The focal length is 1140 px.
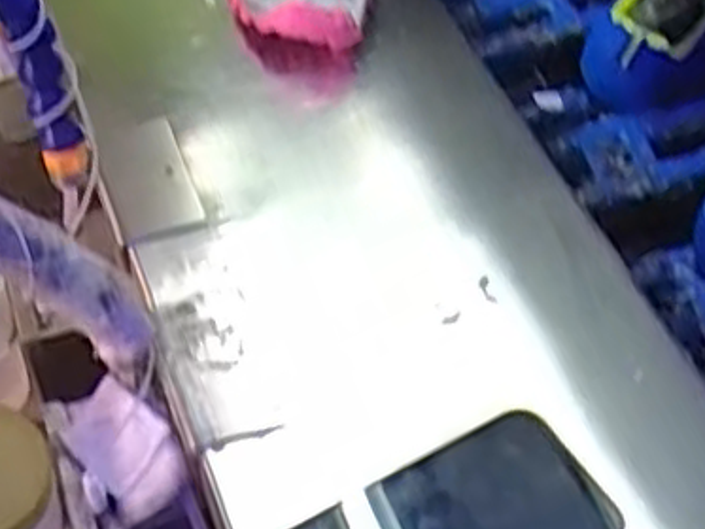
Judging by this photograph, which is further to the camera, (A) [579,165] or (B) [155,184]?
(A) [579,165]

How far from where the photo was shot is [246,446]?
1.776ft

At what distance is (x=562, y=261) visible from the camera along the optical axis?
2.013 feet

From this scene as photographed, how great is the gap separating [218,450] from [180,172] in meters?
0.184

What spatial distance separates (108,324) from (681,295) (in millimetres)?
322

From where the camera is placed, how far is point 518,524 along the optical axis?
50.1cm

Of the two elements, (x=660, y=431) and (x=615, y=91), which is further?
(x=615, y=91)

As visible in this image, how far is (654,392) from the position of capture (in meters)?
0.573

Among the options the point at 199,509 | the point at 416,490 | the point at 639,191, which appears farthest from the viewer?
the point at 639,191

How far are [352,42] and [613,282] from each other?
0.772 ft

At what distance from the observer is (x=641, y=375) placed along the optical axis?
577mm

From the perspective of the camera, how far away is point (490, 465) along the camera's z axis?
20.64 inches

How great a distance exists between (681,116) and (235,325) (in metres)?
0.343

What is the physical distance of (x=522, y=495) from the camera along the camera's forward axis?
51.2cm

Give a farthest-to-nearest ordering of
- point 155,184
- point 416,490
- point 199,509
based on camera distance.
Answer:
point 155,184 → point 199,509 → point 416,490

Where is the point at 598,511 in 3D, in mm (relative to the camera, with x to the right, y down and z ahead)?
(108, 108, 505)

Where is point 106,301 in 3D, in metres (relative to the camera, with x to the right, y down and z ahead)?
(-0.117, 0.018, 0.539)

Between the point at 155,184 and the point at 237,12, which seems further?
the point at 237,12

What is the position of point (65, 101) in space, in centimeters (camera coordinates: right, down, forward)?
(-15.7, -8.9, 62.1)

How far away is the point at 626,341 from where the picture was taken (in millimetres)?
588

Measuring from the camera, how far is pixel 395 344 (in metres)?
0.578

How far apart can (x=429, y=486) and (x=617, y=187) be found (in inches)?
11.10

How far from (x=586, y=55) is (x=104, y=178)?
0.328 meters
